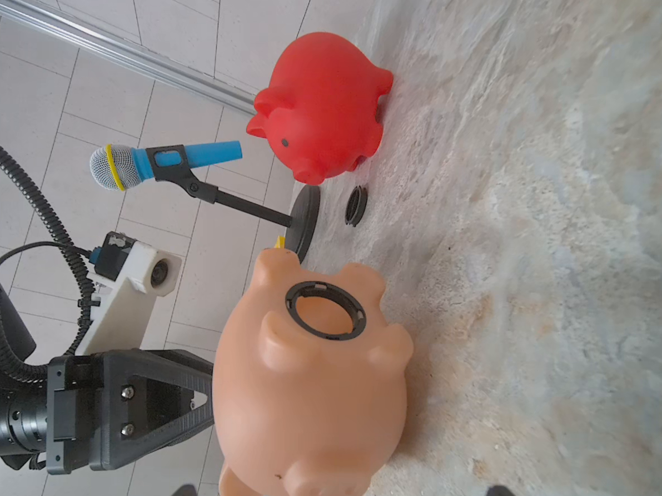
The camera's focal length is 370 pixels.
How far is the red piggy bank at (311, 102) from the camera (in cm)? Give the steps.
Real span: about 11.0 cm
Edge pixels: (272, 73), (376, 150)
Span in pixels = sqrt((376 - 272)^2 + (150 - 73)^2) = 129 px
Depth = focal length * real span / span in pixels = 370 * 11.0 / 129 = 31.6 cm
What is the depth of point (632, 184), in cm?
12.0
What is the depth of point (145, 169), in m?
0.47
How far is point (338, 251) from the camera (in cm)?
39.0
